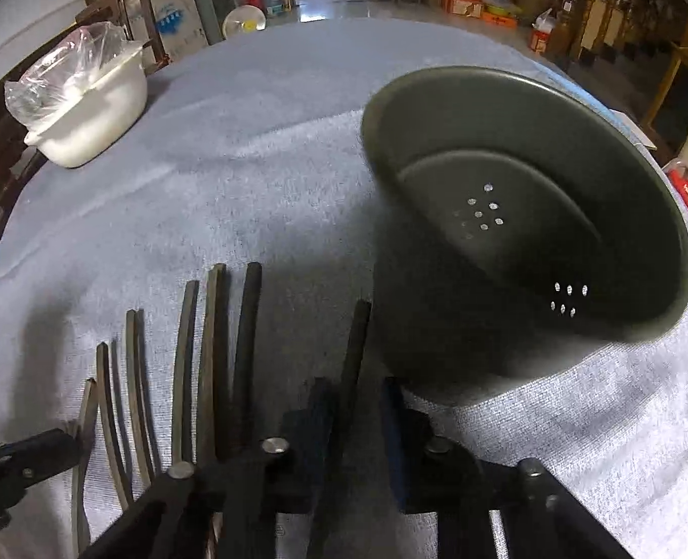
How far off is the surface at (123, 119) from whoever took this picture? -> ~25.4 centimeters
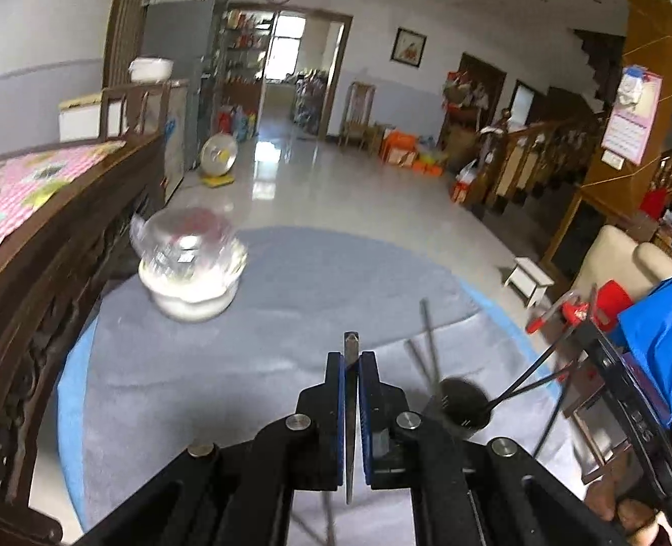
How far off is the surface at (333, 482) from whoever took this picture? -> ~6.3 centimeters
